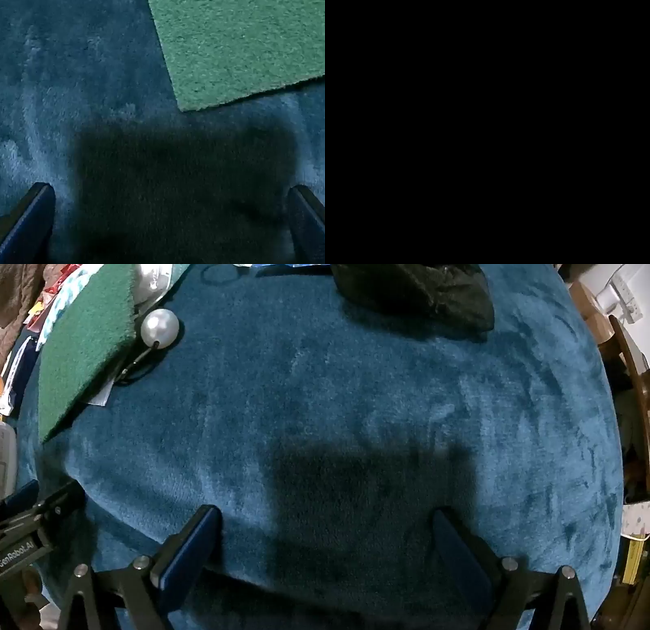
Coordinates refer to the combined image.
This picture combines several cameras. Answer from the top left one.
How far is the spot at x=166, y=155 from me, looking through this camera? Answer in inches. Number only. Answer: 3.8
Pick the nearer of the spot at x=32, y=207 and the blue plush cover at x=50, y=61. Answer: spot at x=32, y=207
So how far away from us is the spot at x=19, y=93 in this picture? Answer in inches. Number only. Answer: 4.0
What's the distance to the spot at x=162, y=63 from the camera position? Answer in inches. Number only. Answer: 4.0
